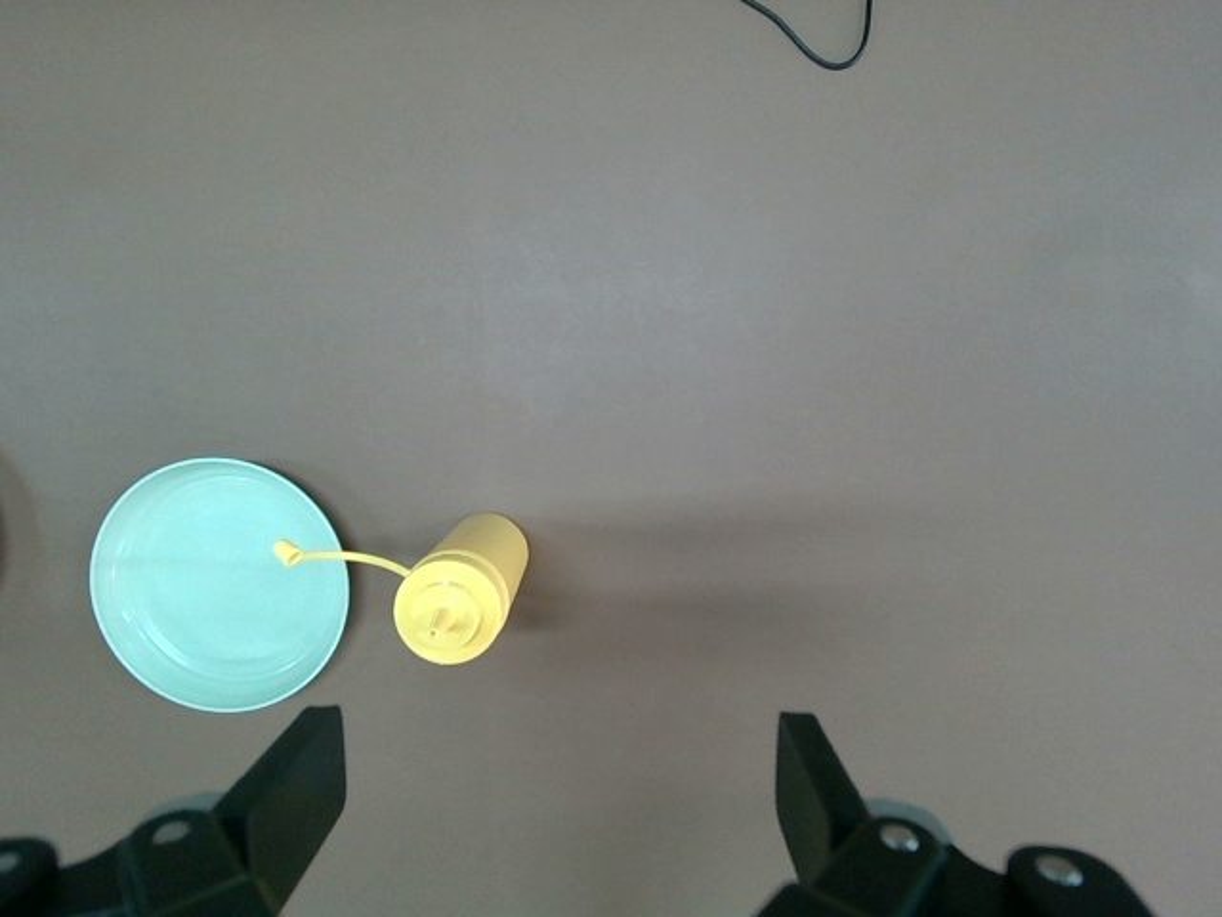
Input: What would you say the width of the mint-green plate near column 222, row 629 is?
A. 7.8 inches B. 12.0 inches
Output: A
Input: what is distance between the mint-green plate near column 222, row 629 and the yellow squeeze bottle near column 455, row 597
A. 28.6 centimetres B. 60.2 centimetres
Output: A
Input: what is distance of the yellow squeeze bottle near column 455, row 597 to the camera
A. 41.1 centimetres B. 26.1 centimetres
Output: A
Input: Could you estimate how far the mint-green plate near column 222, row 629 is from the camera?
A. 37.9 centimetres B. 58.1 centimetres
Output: B
